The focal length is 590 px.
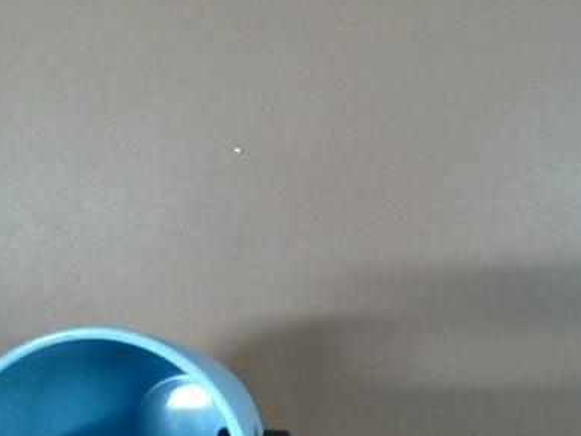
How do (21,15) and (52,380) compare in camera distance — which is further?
(21,15)

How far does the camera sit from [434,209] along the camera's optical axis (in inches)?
10.80

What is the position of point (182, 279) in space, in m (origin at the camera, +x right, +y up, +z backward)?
(-0.051, -0.029, -0.273)

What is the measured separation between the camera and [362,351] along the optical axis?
0.886ft

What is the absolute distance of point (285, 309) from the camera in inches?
10.70

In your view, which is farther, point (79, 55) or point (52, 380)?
point (79, 55)

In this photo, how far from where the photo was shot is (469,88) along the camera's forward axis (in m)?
0.278

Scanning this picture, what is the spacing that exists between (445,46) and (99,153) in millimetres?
169

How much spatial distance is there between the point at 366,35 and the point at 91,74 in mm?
130

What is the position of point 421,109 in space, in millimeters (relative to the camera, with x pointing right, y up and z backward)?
(61, 50, -278)

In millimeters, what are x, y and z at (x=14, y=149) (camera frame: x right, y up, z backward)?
(-130, 32, -278)

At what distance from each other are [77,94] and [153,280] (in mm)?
94

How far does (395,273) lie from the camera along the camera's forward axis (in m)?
0.273

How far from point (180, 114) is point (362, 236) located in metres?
0.102

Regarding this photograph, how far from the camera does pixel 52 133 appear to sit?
27.8 cm

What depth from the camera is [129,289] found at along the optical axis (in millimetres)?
273

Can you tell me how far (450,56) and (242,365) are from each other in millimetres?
173

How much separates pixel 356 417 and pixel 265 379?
46 mm

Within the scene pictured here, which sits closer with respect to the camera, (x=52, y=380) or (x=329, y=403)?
(x=52, y=380)

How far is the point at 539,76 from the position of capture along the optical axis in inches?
10.96

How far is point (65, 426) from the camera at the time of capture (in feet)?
0.570
